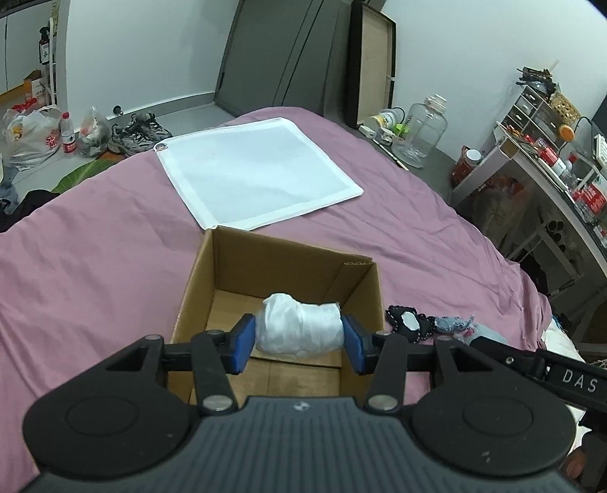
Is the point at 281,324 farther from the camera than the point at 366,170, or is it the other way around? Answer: The point at 366,170 is deeper.
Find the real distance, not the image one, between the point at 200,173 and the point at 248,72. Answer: Estimated: 122.2 cm.
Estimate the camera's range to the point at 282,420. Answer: The depth is 5.4 cm.
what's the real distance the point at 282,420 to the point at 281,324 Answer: Just about 7.7 cm.
